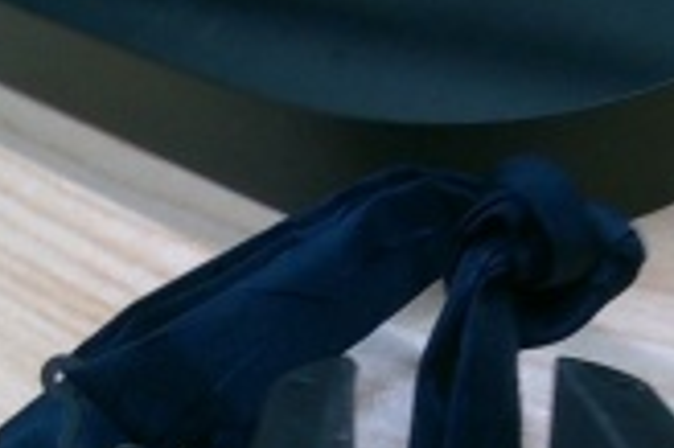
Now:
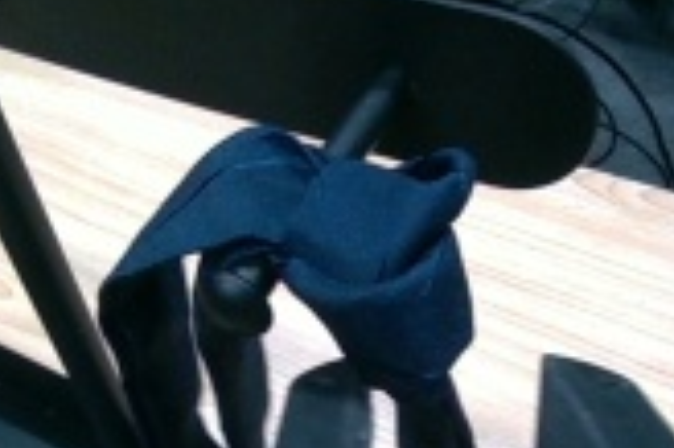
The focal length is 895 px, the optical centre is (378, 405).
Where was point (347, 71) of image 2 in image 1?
moved
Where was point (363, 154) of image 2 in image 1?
moved
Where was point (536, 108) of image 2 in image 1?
moved
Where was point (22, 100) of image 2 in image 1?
out of view
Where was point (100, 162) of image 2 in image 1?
out of view
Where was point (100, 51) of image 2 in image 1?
out of view
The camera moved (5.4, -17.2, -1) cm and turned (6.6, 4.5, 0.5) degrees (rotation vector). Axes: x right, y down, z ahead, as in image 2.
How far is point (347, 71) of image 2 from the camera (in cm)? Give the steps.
Same point in image 1: it moved, so can't triangulate
Depth by eye ≈ 11.3 cm
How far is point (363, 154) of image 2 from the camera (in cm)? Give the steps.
Same point in image 1: it moved, so can't triangulate
Depth by eye ≈ 8.9 cm
